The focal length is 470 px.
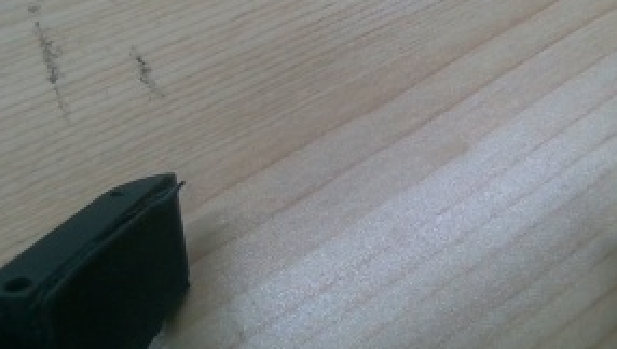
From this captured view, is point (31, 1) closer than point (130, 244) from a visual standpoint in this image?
No

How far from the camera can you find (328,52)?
122 millimetres

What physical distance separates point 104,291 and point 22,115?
77 millimetres

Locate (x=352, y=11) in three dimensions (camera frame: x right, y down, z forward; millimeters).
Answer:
(12, -45, 127)

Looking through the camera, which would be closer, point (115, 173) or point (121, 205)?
point (121, 205)

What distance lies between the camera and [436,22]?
12.2 cm

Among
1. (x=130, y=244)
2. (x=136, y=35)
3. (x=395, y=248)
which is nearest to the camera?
(x=130, y=244)

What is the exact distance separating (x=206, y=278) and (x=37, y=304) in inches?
1.77

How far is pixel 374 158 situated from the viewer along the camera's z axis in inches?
4.23

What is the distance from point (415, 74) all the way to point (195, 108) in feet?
0.18

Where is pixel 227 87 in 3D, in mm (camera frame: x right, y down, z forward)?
(-20, -22, 120)

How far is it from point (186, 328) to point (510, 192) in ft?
0.24

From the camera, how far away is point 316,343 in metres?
0.09

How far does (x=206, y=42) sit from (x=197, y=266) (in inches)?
2.37

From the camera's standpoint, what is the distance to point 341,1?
0.13 m

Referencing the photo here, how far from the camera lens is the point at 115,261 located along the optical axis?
69 mm

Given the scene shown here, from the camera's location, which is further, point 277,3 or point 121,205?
point 277,3

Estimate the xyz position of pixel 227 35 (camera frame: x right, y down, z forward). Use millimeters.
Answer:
(-21, -37, 128)

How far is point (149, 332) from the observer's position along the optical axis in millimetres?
78

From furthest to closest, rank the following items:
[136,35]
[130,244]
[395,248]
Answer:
[136,35] → [395,248] → [130,244]

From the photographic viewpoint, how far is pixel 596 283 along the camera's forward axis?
0.09 metres

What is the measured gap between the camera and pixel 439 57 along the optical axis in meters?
0.12

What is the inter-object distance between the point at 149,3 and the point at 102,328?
0.10 meters
